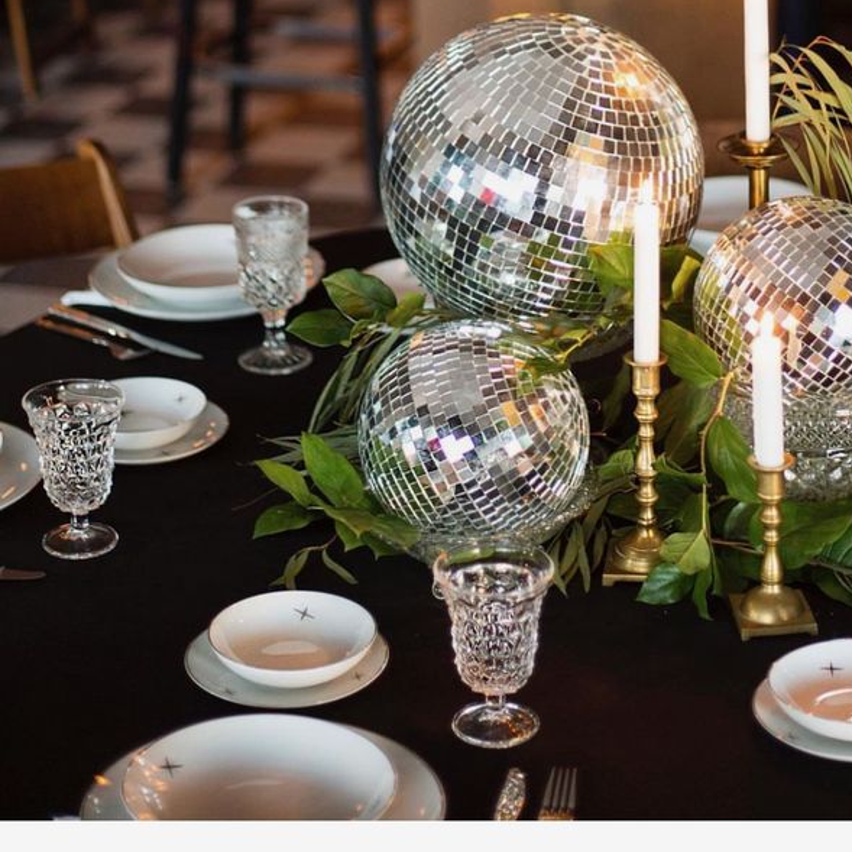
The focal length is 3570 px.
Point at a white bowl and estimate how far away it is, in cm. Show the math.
Position in the image: (259, 773)
Edges: (123, 777), (394, 770)
Apparent size = sqrt((394 - 123)^2 + (777 - 770)^2) = 271 px
True size: about 19.8 cm
Depth = focal length * true size / apparent size = 3570 * 19.8 / 271 = 260.8 cm
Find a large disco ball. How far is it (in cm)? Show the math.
Position in the image: (534, 164)
Edges: (405, 256), (661, 67)
Apparent size = sqrt((661 - 405)^2 + (256 - 67)^2) = 318 px
True size: about 25.9 cm
Depth = focal length * true size / apparent size = 3570 * 25.9 / 318 = 290.8 cm
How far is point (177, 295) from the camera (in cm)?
342.4
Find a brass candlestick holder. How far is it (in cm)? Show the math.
Position in the image: (645, 528)
Edges: (631, 580), (658, 359)
Apparent size = sqrt((658 - 631)^2 + (580 - 359)^2) = 223 px
True size: about 17.8 cm
Depth = focal length * true size / apparent size = 3570 * 17.8 / 223 = 285.0 cm
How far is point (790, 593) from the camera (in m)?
2.787
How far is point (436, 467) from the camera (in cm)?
279.4
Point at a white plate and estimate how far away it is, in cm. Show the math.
Position in the image: (405, 803)
Edges: (81, 803), (441, 784)
Apparent size = sqrt((441 - 81)^2 + (803 - 784)^2) = 361 px
True size: about 25.9 cm
Depth = focal length * true size / apparent size = 3570 * 25.9 / 361 = 256.1 cm
